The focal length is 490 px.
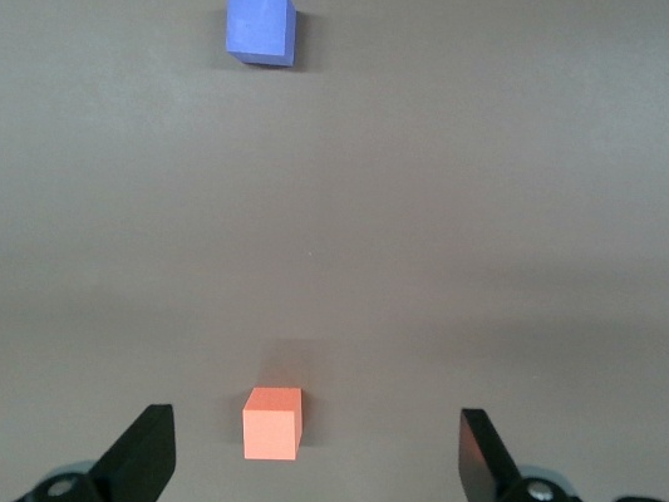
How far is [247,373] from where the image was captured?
61.9 cm

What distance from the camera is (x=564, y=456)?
0.62 meters

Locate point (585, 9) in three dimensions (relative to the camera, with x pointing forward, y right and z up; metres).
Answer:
(0.512, 0.275, 0.265)

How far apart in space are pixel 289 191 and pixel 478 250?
23.4 cm

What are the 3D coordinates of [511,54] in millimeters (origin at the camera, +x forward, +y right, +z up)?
(526, 197, 219)

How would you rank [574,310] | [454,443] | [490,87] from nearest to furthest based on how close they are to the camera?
1. [490,87]
2. [574,310]
3. [454,443]

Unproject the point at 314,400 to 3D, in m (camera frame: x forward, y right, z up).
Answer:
(0.621, -0.025, -0.190)

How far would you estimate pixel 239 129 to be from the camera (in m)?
0.56

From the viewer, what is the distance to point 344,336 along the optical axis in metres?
0.60

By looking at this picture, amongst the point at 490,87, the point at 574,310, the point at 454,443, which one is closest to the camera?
the point at 490,87

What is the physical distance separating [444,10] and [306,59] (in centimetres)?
16.1

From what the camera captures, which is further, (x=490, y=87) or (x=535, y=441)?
(x=535, y=441)

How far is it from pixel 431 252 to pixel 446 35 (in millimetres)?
246

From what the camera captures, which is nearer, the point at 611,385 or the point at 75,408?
the point at 611,385

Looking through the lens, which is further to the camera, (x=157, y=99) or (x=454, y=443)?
(x=454, y=443)

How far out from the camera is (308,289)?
592 mm

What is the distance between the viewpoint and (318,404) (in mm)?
622

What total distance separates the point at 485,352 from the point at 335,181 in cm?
27.8

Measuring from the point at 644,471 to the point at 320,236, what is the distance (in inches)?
20.36

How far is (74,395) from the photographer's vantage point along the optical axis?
0.64 meters

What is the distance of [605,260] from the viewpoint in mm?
564

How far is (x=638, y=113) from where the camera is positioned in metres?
0.53

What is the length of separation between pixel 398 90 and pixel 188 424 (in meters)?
0.49
